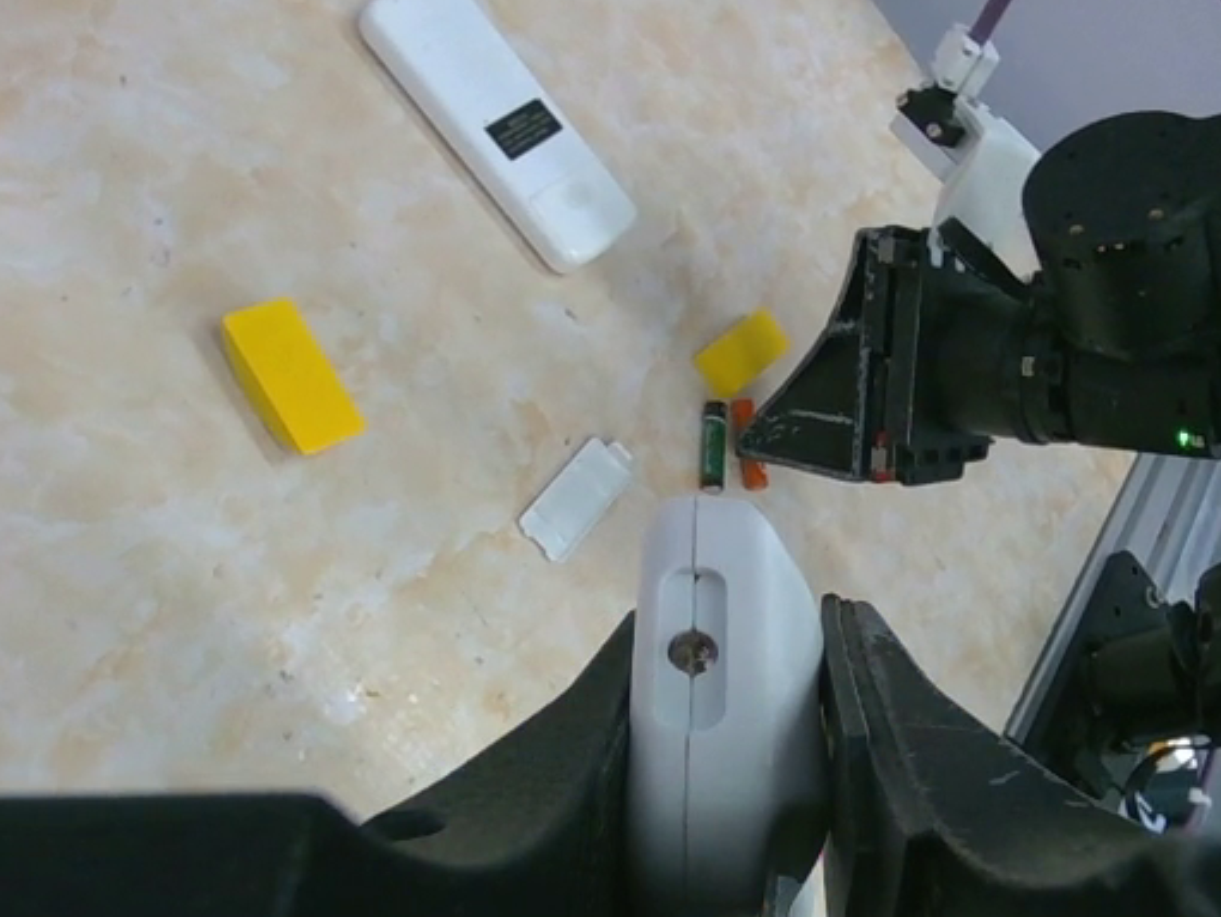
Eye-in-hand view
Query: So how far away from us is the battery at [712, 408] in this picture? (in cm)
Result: 48.4 centimetres.
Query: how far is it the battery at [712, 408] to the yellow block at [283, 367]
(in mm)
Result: 195 millimetres.
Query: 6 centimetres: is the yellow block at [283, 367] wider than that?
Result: No.
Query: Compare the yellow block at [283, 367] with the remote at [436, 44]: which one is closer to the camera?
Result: The yellow block.
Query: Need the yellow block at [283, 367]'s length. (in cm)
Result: 5.3 centimetres.
